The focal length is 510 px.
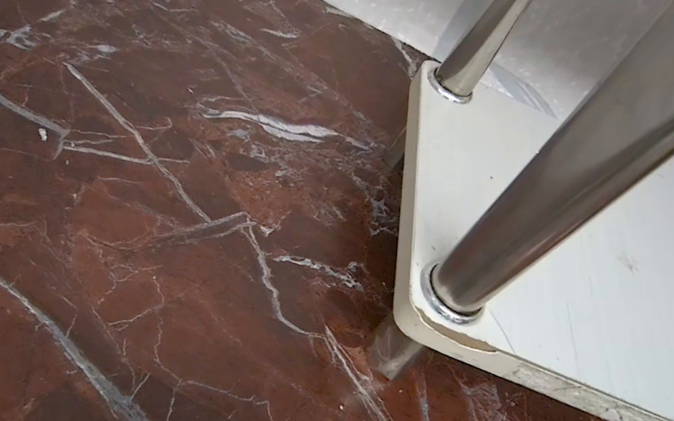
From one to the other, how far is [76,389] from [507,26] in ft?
0.94

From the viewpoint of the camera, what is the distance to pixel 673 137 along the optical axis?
16.3 centimetres

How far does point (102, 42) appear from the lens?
13.57 inches

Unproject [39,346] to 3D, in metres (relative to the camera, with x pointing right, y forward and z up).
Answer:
(-0.133, 0.206, -0.056)

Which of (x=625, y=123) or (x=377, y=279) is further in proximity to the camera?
(x=377, y=279)

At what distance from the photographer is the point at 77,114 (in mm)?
297

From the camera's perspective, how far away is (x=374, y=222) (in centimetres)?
34.5

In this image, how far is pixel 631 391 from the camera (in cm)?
24.6

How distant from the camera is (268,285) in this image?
0.914 feet

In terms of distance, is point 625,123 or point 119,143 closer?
point 625,123

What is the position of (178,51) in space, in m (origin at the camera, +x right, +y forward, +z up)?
(-0.118, 0.372, 0.108)

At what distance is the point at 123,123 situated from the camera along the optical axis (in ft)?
1.01

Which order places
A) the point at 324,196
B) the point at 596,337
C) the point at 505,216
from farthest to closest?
the point at 324,196 → the point at 596,337 → the point at 505,216

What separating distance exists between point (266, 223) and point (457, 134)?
122 millimetres

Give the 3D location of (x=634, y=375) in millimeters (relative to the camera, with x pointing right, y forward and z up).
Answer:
(135, 254, -73)

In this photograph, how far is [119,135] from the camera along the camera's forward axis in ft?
0.98

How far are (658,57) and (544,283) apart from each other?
13.1 centimetres

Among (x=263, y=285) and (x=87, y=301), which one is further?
(x=263, y=285)

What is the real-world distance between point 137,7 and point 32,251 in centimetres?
22.2

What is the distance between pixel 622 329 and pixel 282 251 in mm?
177

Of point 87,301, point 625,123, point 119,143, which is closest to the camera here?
point 625,123

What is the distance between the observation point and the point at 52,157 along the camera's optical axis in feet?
0.89

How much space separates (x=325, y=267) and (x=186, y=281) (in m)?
0.09
